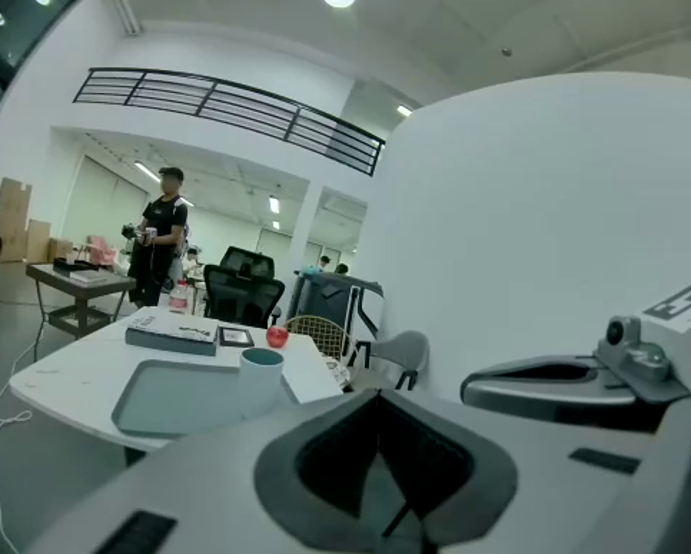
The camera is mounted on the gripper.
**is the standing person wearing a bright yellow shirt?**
no, it's a dark shirt

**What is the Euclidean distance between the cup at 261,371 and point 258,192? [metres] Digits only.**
4.89

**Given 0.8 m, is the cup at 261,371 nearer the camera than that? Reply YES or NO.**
YES

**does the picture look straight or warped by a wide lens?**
warped, like a fisheye lens

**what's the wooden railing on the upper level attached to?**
the railing is black and looks like metal, not wood; it's along the balcony edge

